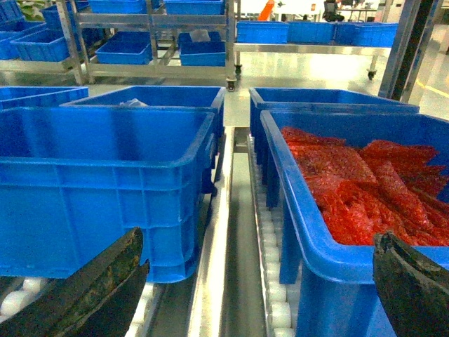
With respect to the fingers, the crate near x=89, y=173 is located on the left.
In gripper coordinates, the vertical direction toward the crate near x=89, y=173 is down.
